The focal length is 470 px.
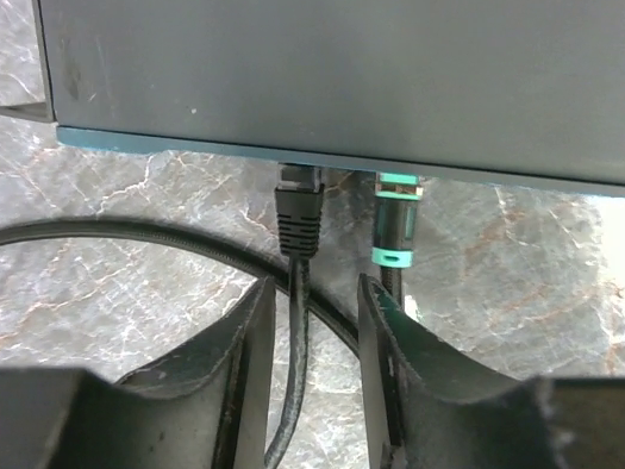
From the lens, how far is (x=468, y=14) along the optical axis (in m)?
0.09

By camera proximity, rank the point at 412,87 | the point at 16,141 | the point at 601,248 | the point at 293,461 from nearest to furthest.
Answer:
the point at 412,87
the point at 601,248
the point at 16,141
the point at 293,461

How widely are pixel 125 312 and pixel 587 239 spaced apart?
0.16 m

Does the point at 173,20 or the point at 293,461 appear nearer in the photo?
the point at 173,20

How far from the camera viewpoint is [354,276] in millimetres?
157

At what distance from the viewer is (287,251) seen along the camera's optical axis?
140 mm

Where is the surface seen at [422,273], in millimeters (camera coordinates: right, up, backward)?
(36, -13, -152)

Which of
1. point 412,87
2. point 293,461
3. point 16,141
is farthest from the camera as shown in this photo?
point 293,461

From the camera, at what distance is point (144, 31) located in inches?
3.90

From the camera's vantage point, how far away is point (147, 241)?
168 mm

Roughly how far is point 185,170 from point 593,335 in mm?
144

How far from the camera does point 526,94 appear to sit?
0.09 m

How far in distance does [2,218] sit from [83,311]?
0.151ft

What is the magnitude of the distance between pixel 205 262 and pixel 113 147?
0.07m

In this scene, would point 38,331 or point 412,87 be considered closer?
point 412,87

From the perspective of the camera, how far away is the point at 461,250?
0.15 metres

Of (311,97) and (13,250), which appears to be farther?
(13,250)

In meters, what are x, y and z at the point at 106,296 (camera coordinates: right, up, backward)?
(-0.079, -0.024, -0.180)

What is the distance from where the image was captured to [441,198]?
142 millimetres

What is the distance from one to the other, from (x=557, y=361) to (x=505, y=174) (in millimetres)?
91

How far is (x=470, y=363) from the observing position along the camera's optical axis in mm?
80

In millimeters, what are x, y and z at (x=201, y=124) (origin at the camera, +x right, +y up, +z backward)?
(-25, 24, -104)

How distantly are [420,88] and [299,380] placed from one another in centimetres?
11.0
